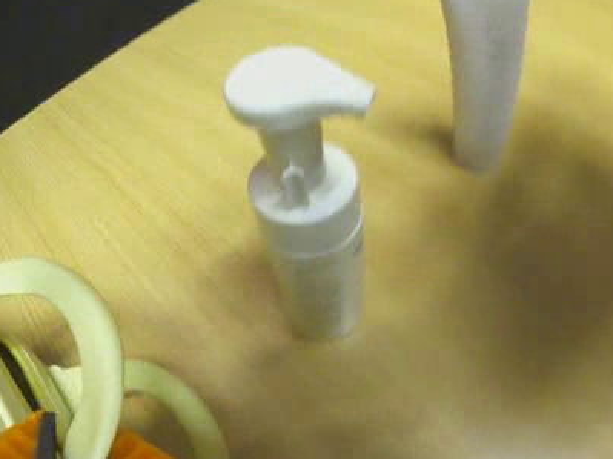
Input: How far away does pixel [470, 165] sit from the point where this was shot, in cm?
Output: Maybe 33.5cm.
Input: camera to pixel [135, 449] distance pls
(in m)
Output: The camera is 0.118m from pixel [135, 449].
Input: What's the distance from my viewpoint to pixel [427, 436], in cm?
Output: The camera is 24.4cm from pixel [427, 436].
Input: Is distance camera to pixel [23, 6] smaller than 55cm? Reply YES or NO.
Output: YES
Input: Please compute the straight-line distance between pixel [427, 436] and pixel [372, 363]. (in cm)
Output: Close to 6.0cm.
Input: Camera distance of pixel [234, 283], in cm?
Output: It's about 32.5cm away.
